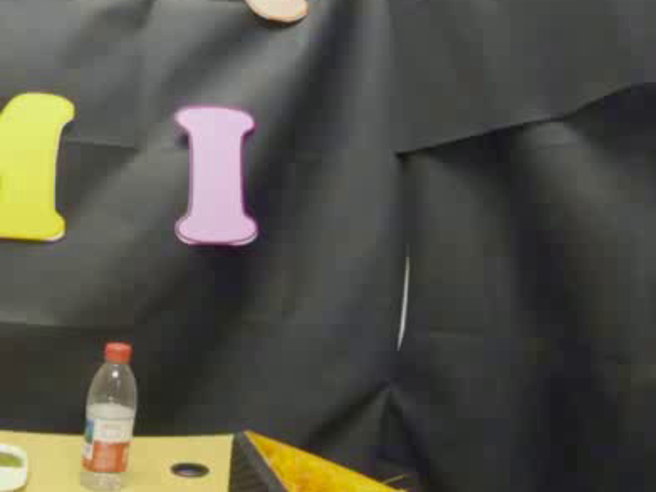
Q1. How far into the scene is the bottle at (108, 417), counting from the camera? A rough figure will do. Don't use digits.
A1. fifty-eight centimetres

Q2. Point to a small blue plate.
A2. not visible

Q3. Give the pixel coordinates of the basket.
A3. not in this picture

